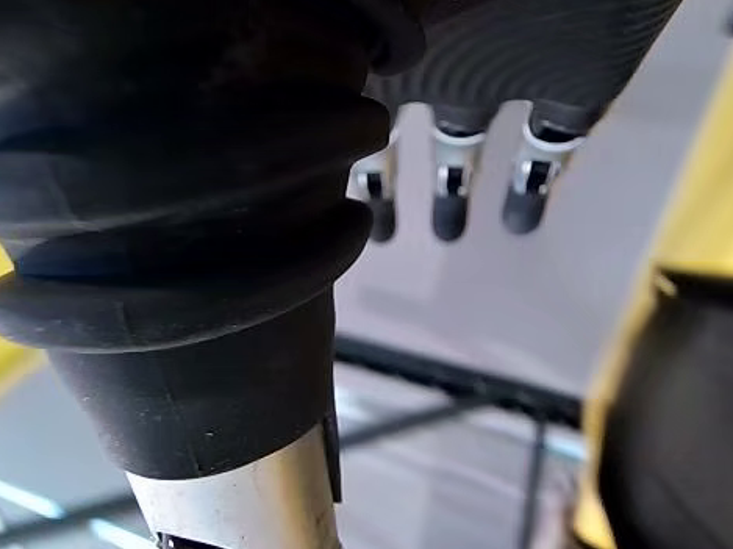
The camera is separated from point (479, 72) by 86 mm.
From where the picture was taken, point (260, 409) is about 82 mm away.
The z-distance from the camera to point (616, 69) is 86 mm.
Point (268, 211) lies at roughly 63 mm from the camera.
